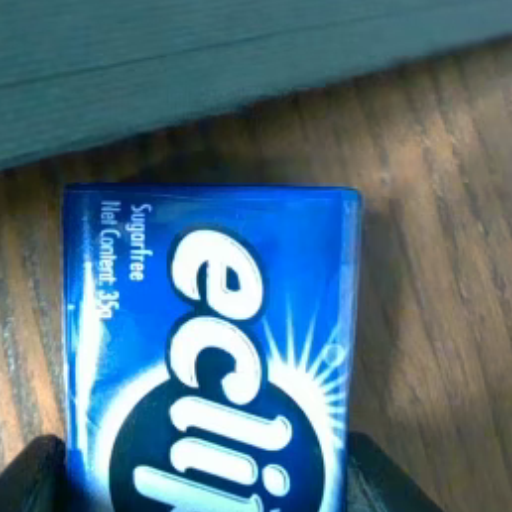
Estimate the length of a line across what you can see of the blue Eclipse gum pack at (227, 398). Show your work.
Physical size ≈ 3.4 cm
Opposite edges: (69, 397), (347, 399)
Apparent size = sqrt((347 - 69)^2 + (399 - 397)^2) = 278 px
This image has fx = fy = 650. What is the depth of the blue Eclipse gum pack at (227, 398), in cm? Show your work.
Depth = focal length * physical size / apparent size = 650 * 3.4 / 278 = 7.9 cm
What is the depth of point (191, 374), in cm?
7.8
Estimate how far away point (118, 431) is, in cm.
7.8
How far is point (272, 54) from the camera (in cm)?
6.7
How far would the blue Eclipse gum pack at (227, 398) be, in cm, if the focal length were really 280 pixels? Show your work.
Depth = focal length * physical size / apparent size = 280 * 3.4 / 278 = 3.4 cm
